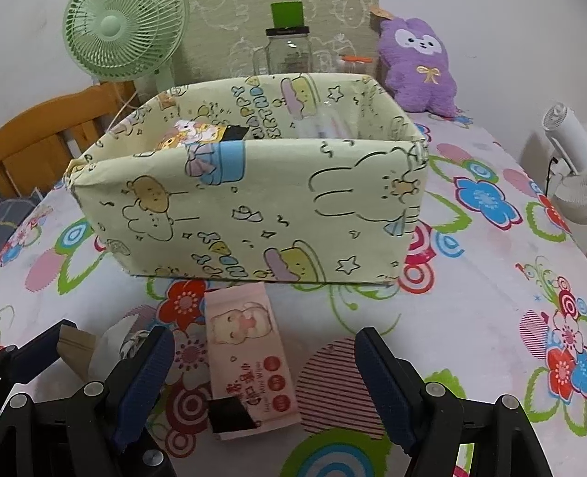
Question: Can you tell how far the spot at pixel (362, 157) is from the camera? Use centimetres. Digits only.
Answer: 11

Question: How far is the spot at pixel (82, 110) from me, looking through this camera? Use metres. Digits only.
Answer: 0.53

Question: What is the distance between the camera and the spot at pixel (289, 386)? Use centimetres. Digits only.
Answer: 12

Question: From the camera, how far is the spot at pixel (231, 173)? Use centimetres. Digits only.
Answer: 12

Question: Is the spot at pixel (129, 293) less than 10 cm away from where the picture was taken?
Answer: no

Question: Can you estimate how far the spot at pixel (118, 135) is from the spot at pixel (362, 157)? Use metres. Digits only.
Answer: 0.17

